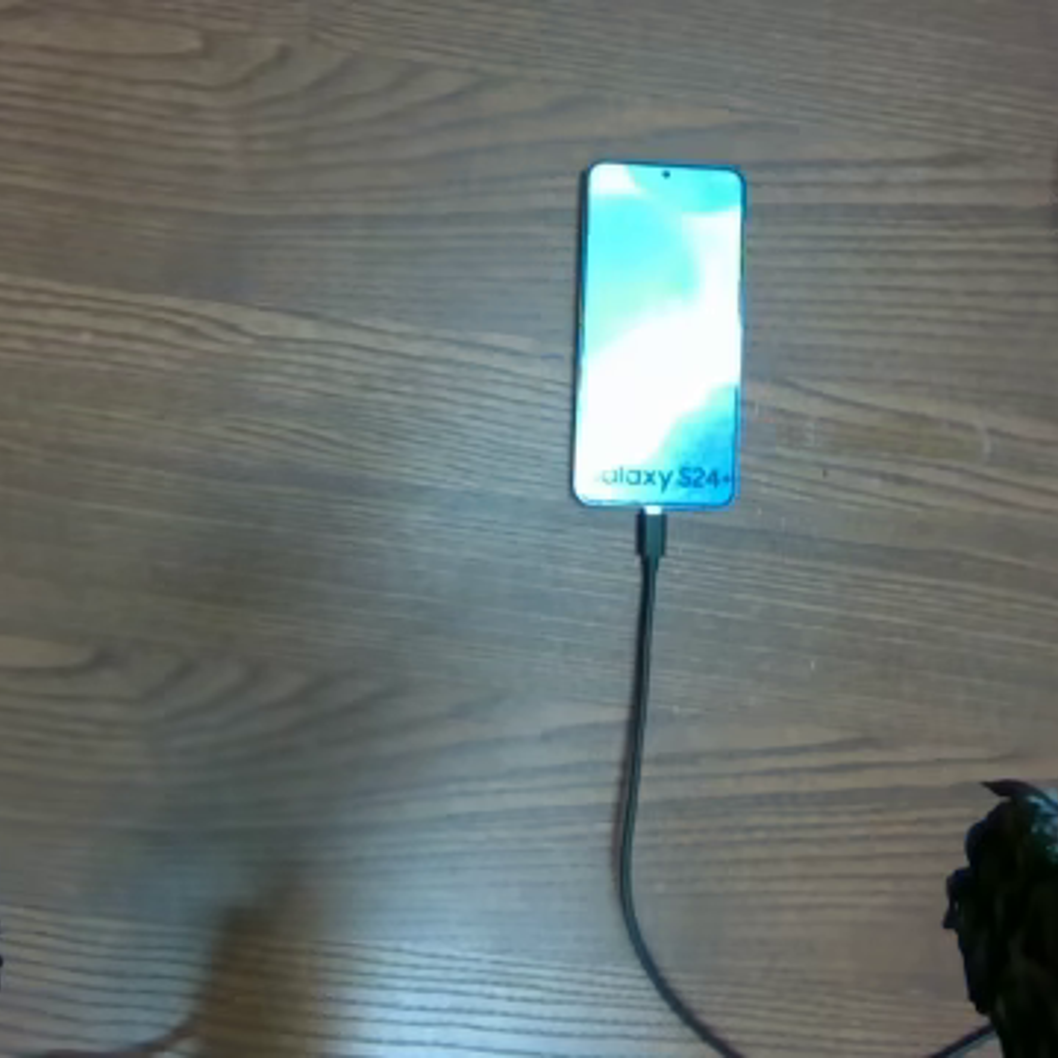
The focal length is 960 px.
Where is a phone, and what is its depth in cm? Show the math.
Location: (665, 210)
Edge pixels: (654, 503), (666, 166)
Span in pixels = √((666 − 654)² + (503 − 166)²) = 337 px
True span ≈ 15.5 cm
Depth = focal length × true span ÷ span in pixels = 960 × 15.5 ÷ 337 = 44.2 cm
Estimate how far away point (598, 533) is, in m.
0.445
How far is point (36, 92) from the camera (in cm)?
42.8
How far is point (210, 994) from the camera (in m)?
0.434
